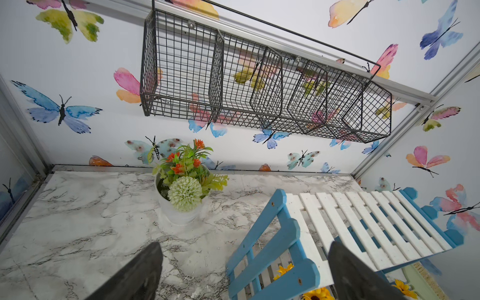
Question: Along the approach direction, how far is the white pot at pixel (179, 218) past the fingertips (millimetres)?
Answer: The remaining forward travel before the fingers are even with the white pot at pixel (179, 218) is 229 mm.

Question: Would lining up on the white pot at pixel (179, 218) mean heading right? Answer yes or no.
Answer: No.

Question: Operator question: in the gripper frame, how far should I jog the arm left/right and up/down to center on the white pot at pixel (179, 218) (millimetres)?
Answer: The alignment correction needed for the white pot at pixel (179, 218) in the gripper's frame is 150 mm left and 222 mm down.

